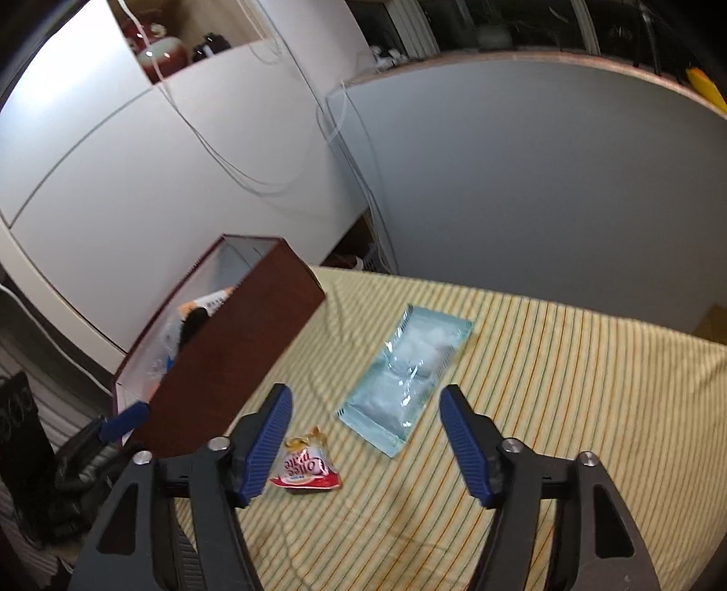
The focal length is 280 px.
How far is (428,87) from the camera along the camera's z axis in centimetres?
36.1

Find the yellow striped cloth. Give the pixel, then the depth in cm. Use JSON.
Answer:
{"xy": [568, 387], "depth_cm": 16.5}

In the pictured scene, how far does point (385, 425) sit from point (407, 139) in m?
0.530

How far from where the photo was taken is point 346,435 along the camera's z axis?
8.57 inches

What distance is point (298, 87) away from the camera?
447mm

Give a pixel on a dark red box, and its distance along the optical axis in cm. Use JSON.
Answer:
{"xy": [236, 355], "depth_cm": 25.8}

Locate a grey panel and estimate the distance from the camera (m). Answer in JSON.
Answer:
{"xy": [523, 182], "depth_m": 0.417}

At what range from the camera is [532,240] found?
0.507 metres

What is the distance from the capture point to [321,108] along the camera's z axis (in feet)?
1.644

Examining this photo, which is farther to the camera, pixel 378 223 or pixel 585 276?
pixel 378 223

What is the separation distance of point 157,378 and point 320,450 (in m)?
0.306

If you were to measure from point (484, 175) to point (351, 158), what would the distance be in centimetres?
31.1

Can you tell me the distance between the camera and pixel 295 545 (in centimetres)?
16.9

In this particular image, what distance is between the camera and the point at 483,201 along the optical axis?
0.507m

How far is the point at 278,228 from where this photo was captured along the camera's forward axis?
514 mm

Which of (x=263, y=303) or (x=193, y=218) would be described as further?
(x=193, y=218)

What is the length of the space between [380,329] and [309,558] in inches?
8.56

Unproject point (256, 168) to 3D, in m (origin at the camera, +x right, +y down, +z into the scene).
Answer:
(-0.199, -0.287, 0.451)

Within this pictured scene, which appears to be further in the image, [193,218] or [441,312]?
[193,218]

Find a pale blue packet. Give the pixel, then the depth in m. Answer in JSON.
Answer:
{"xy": [407, 380], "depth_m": 0.217}

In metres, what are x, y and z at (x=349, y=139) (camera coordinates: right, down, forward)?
(-0.030, -0.412, 0.551)
